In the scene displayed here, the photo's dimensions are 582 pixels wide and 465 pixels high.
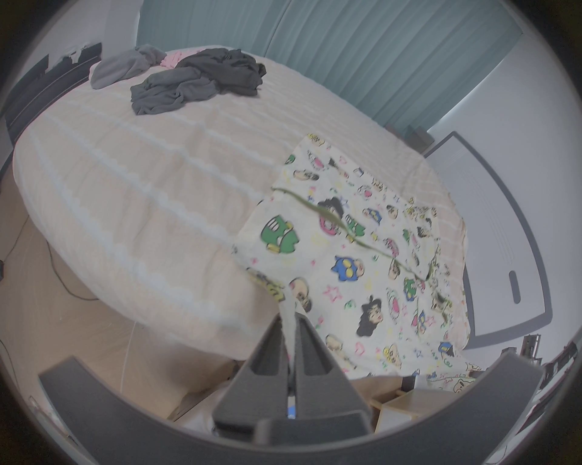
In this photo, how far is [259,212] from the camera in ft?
0.644

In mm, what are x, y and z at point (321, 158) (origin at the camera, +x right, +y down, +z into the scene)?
(67, -163, 319)

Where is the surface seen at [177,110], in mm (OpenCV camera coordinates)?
(-228, -245, 221)

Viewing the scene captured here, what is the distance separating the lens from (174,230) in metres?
0.146

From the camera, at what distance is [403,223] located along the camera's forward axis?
35.2 cm

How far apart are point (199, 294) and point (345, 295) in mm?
177

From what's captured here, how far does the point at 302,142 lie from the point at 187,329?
1.237ft

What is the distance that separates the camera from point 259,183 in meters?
0.225

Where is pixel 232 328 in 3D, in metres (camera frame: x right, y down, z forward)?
(-0.059, 0.095, 0.137)

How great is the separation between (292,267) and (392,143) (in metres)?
1.098

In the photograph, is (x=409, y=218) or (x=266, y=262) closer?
(x=266, y=262)

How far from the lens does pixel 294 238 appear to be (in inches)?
7.77

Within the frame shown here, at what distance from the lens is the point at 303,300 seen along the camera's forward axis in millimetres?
161

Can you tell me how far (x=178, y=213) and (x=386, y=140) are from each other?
1110mm

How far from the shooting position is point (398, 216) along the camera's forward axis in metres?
0.362

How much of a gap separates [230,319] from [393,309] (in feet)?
0.846

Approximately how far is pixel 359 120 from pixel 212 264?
3.346 feet

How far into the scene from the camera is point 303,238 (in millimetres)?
203

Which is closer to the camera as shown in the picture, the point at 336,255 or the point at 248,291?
the point at 248,291

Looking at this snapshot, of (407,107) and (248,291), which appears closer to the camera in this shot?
(248,291)

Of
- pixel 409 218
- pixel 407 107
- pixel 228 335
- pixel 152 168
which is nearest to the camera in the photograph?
pixel 228 335

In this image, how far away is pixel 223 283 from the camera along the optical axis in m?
0.148

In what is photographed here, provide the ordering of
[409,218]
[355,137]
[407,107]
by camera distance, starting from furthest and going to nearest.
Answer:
[407,107] > [355,137] > [409,218]
